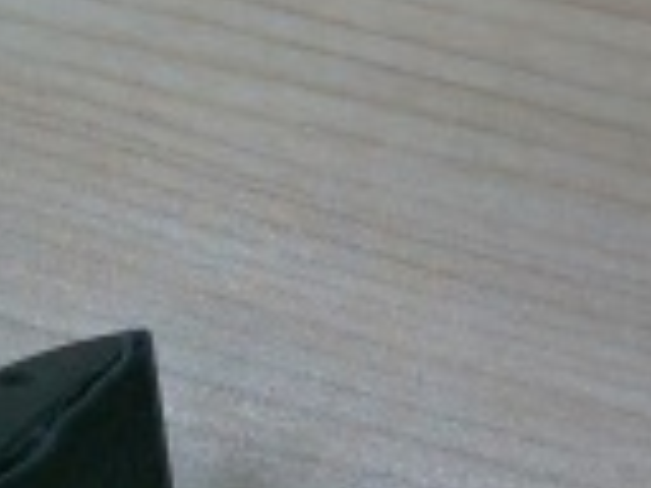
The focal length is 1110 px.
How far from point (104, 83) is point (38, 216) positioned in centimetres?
1.7

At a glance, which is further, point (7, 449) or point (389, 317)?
point (389, 317)

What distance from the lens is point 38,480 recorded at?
0.07 m

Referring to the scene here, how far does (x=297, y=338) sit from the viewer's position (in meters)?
0.11

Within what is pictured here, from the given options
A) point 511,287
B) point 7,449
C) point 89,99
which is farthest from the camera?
point 89,99

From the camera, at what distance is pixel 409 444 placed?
0.334ft

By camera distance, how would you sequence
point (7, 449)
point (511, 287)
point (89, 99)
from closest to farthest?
point (7, 449) → point (511, 287) → point (89, 99)

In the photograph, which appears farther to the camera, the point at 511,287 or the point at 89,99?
the point at 89,99

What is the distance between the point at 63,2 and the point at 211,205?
0.03m

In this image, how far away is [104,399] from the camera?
8.0 centimetres

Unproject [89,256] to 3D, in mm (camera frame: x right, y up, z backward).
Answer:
(-22, -1, -119)

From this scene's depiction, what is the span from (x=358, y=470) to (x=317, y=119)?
0.128ft

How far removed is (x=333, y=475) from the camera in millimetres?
102

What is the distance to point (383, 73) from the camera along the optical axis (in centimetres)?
12.3

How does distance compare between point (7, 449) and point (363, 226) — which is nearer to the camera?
point (7, 449)

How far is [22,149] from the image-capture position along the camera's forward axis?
0.13m

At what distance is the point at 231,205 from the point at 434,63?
26mm

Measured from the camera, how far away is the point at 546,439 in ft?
0.33

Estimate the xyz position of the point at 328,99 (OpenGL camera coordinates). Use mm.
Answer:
(1, 15, -122)

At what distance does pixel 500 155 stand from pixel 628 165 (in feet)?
0.04

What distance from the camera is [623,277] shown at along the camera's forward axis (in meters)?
0.10

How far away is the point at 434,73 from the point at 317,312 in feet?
0.10

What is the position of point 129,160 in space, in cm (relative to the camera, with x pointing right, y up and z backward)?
(-1.9, 0.9, -12.4)
